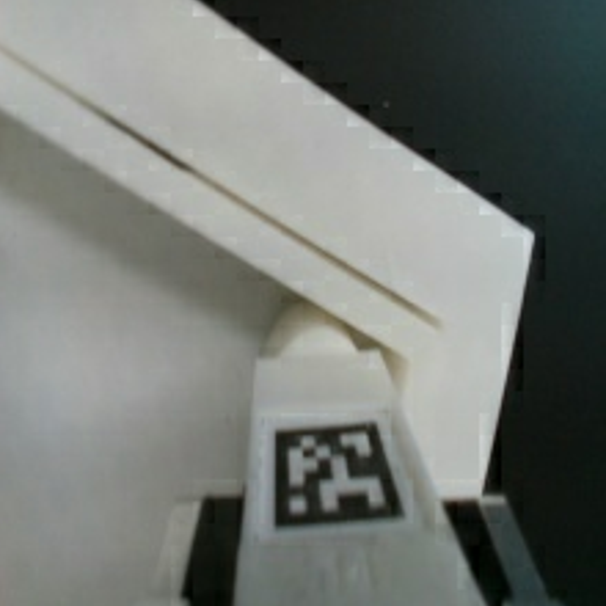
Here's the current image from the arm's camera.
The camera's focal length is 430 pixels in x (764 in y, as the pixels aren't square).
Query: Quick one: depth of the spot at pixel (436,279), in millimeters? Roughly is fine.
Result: 114 millimeters, roughly.
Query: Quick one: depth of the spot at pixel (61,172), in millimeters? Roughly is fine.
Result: 128 millimeters, roughly.
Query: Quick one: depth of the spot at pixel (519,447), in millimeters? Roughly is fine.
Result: 152 millimeters, roughly.
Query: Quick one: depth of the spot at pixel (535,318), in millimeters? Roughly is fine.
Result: 148 millimeters, roughly.
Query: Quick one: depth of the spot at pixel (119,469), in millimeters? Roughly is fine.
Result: 138 millimeters, roughly.
